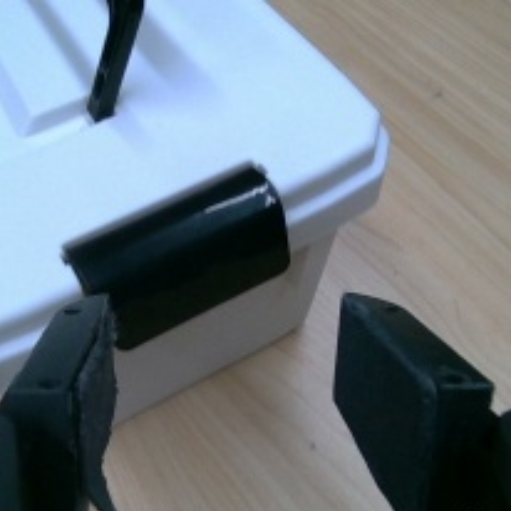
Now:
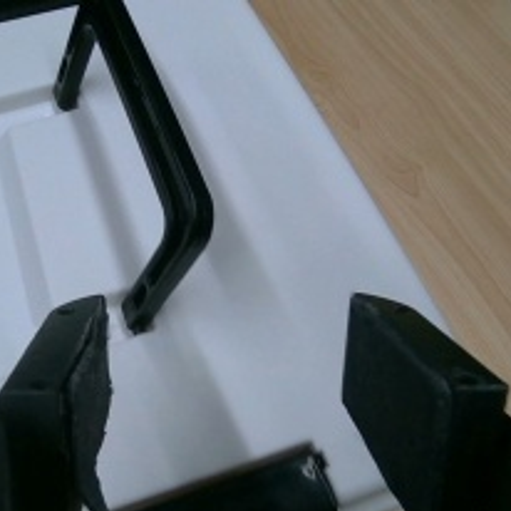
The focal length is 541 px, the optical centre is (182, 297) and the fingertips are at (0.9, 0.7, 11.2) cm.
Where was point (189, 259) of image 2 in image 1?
[131, 27]
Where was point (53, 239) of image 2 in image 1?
[25, 76]
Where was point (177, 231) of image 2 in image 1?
[118, 11]
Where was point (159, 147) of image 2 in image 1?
out of view
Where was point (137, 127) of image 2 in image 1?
out of view
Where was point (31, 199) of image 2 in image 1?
[2, 54]
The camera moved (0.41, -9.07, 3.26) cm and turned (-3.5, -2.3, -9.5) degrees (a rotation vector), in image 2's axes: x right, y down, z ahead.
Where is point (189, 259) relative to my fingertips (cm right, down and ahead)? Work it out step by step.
Same point in image 1: (131, 27)
Lens distortion: small
Without the rotation = (131, 27) rotated by (3.5, 2.3, 9.5) degrees = (201, -18)
Disparity in y = -18 - 259 = -277 px
Pixels from centre = -18 - 297 = -315 px
Depth = (focal length × move down - pixels from centre × move ahead) / disparity = (541 × (-9.07) - (-315) × 3.26) / (-277) = (-4906.87 - (-1026.9)) / (-277) = -3879.97 / (-277) = 14.0 cm
Right of the camera = (x - centre x) × depth / focal length = (189 - 182) × 14.0 / 541 = 0.2 cm
Down from the camera = (y - centre y) × depth / focal length = (259 - 297) × 14.0 / 541 = -1.0 cm
Offset = (right, down, depth) - fingertips = (0.2, -1.0, 14.0) - (0.9, 0.7, 11.2) = (-0.7, -1.7, 2.8) cm
Between the fingers? no
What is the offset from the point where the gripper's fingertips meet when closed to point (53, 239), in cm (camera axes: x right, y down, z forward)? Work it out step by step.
Same point in image 1: (25, 76)
Lens distortion: small
Without the rotation = (25, 76) rotated by (3.5, 2.3, 9.5) degrees = (86, 17)
Disparity in y = 17 - 239 = -222 px
Pixels from centre = 17 - 297 = -280 px
Depth = (focal length × move down - pixels from centre × move ahead) / disparity = (541 × (-9.07) - (-280) × 3.26) / (-222) = (-4906.87 - (-912.8)) / (-222) = -3994.07 / (-222) = 18.0 cm
Right of the camera = (x - centre x) × depth / focal length = (53 - 182) × 18.0 / 541 = -4.3 cm
Down from the camera = (y - centre y) × depth / focal length = (239 - 297) × 18.0 / 541 = -1.9 cm
Offset = (right, down, depth) - fingertips = (-4.3, -1.9, 18.0) - (0.9, 0.7, 11.2) = (-5.2, -2.6, 6.8) cm
Between the fingers? no
